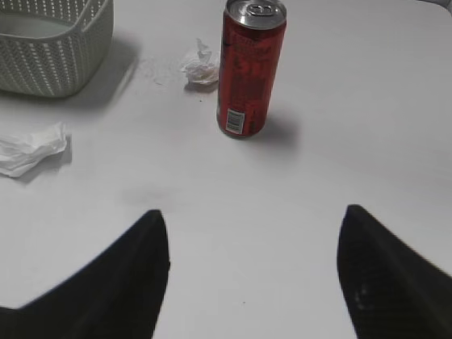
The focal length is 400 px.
1. Suppose you stand behind the camera facing the same way. Which shoulder, right or left, is the basket at 49,55 farther from?
right
2. To get the tissue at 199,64 farther from the gripper, should someone slide it left or right in the camera image?
left
